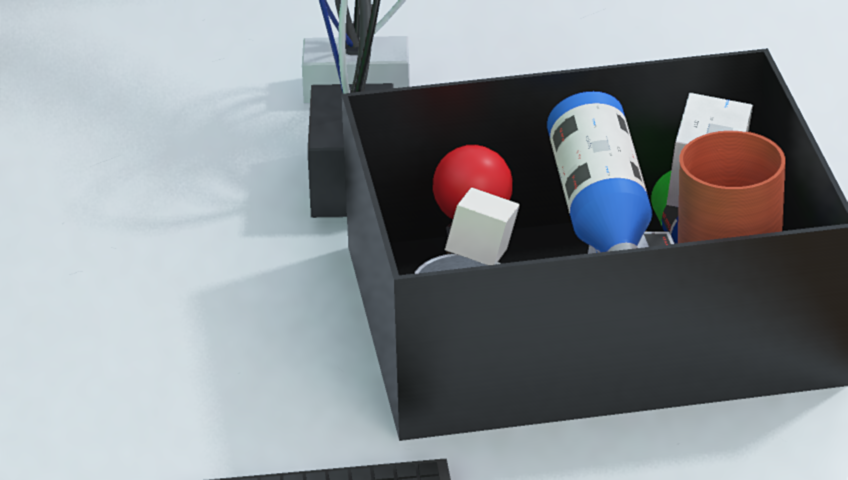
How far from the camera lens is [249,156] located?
2.94 metres

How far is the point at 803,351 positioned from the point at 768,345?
0.03m

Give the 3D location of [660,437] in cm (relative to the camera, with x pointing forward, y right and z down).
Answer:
(256.1, 20.3, 17.0)

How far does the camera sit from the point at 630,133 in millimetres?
2785

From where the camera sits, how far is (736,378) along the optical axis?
258.9 centimetres

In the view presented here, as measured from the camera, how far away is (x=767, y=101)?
2.77m

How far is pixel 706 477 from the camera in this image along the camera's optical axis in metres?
2.52

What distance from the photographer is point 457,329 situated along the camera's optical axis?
2.51 metres

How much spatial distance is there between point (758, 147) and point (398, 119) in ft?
1.14

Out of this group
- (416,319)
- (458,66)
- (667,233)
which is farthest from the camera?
(458,66)

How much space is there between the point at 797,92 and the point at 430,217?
0.45m

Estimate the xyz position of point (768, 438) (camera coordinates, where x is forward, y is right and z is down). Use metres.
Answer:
(2.557, 0.296, 0.170)

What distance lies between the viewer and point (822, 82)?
3036mm

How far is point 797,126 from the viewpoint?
8.757ft

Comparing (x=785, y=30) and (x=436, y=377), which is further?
(x=785, y=30)

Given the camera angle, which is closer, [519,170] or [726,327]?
[726,327]

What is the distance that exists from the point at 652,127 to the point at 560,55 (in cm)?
32.6
